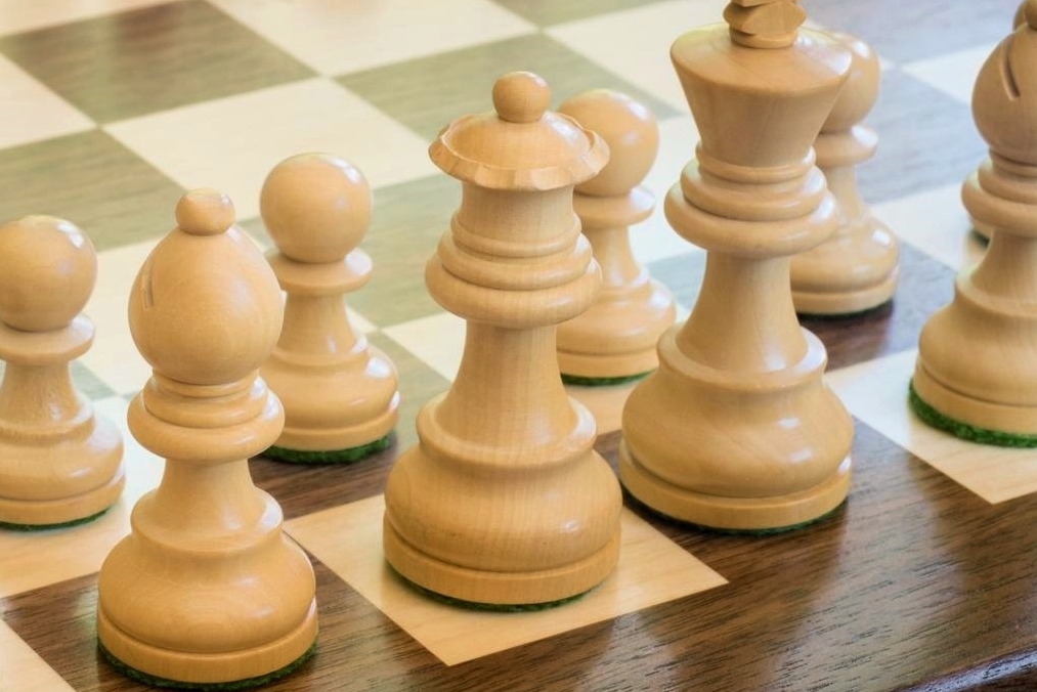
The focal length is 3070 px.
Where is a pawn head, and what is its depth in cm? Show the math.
Location: (315, 208)
Opposite edges: (269, 172), (360, 241)
Size in pixels = sqrt((360 - 269)^2 + (241 - 172)^2) = 114 px
Physical size: about 1.8 cm
Depth = focal length * physical size / size in pixels = 3070 * 1.8 / 114 = 48.5 cm
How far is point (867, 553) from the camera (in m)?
0.472
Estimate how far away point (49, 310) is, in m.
0.467
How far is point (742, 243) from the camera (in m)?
0.464
